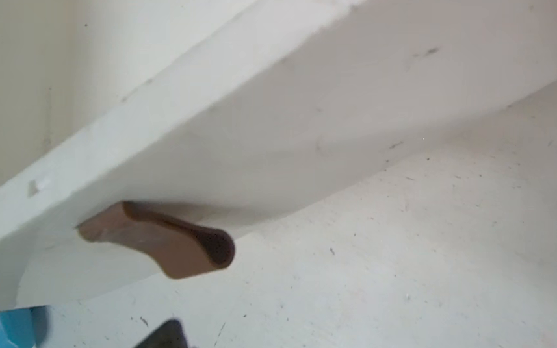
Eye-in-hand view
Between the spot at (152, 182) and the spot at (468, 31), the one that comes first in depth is the spot at (468, 31).
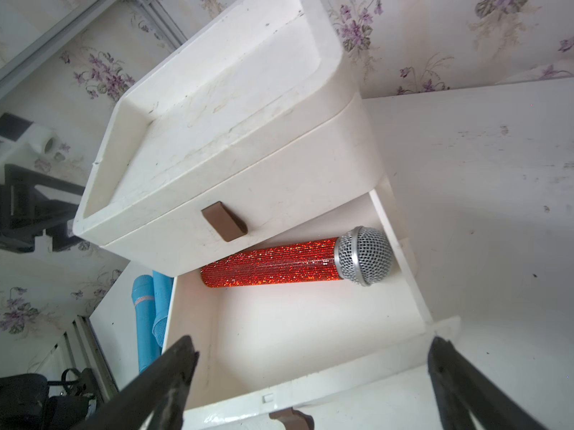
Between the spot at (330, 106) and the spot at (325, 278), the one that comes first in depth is the spot at (330, 106).
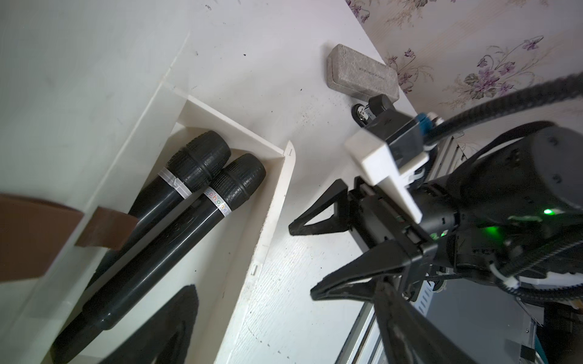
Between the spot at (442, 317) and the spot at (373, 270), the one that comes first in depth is the spot at (373, 270).
